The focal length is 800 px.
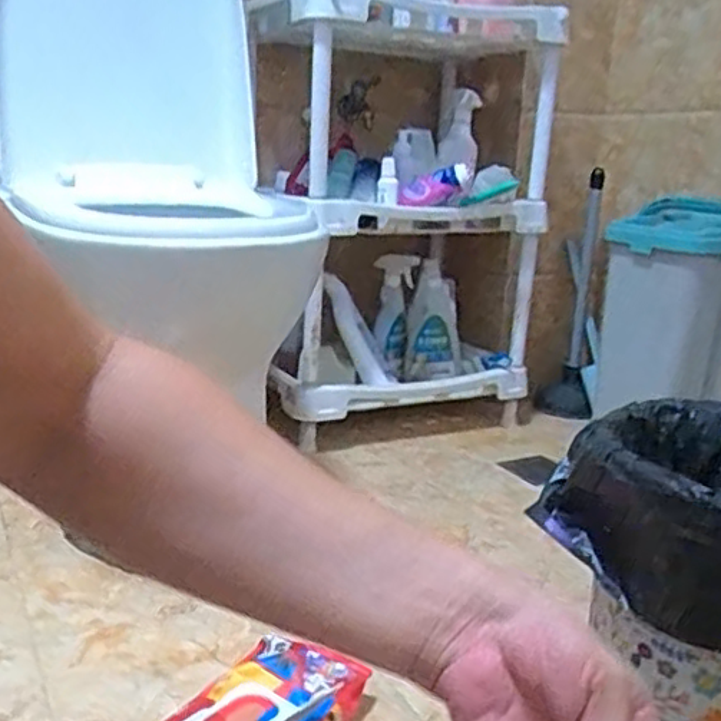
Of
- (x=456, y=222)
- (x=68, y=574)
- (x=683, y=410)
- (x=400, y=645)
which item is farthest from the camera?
(x=456, y=222)

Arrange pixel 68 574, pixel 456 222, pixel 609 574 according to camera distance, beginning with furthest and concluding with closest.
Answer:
pixel 456 222 > pixel 68 574 > pixel 609 574

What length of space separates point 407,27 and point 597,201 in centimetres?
49.0

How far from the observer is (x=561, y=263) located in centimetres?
155.2

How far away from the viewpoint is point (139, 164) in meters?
1.141

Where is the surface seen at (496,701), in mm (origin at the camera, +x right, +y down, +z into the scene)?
(57, 143, 332)

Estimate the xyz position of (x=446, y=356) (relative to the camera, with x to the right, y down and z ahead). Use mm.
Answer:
(155, -7, 1467)

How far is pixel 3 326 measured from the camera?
0.333 metres

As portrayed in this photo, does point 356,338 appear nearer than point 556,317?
Yes

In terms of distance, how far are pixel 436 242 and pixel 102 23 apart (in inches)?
26.04

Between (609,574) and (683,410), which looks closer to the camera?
(609,574)

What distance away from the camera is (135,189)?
113.5 centimetres

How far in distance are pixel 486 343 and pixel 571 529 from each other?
3.318ft

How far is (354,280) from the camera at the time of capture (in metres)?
1.482

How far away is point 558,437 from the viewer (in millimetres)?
1454

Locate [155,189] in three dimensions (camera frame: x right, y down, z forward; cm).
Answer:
(-28.9, -23.9, 113.1)

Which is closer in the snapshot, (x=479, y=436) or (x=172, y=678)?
(x=172, y=678)

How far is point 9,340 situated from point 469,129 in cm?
113.8

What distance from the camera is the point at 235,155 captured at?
1149mm

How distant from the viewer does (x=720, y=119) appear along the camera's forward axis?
133.5cm

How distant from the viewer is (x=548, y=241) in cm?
155.1

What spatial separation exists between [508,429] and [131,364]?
1.153m

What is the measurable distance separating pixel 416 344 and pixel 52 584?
31.46 inches
